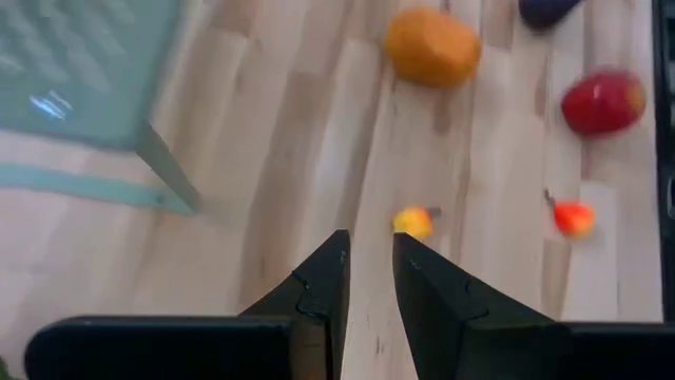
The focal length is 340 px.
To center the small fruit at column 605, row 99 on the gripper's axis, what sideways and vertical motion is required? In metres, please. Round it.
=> right 0.24 metres, then up 0.03 metres
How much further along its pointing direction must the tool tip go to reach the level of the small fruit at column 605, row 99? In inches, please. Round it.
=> 9 inches
